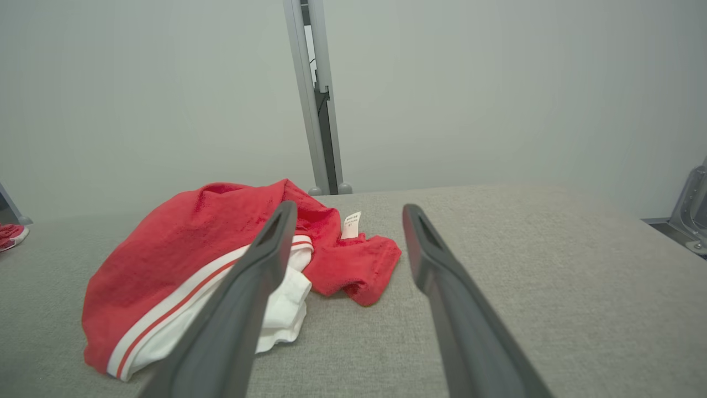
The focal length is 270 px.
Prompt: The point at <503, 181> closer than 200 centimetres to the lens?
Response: yes

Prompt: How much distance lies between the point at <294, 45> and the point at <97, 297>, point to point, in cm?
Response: 62.1

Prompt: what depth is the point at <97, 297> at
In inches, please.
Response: 7.9

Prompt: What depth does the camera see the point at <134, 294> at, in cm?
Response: 20.4

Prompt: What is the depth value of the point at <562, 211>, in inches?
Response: 13.5

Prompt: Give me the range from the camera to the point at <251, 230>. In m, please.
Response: 0.228

